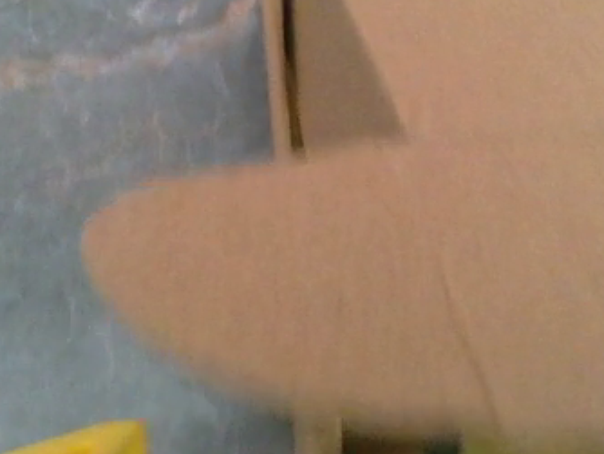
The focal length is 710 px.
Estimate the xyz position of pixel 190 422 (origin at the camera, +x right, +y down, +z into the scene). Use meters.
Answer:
(-0.027, 0.046, 0.172)

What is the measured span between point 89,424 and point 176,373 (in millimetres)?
23

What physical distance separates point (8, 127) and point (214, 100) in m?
0.06

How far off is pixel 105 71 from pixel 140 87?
0.01m

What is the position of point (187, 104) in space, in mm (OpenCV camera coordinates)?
(-33, -36, 203)

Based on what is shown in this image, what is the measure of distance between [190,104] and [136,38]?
2.8 cm

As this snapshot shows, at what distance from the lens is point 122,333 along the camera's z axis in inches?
6.97

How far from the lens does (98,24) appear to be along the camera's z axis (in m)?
0.21

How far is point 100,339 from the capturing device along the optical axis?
0.578ft

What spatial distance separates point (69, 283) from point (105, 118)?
0.05 metres

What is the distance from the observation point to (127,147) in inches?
7.73

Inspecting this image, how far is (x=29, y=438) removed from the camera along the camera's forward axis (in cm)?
16.6

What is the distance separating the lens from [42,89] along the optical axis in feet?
0.66

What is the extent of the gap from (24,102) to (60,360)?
0.07 meters

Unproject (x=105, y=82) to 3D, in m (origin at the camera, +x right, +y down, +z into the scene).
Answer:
(-0.057, -0.042, 0.203)

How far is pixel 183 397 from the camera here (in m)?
0.17

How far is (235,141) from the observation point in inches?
7.90

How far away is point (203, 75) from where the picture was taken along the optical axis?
208 mm
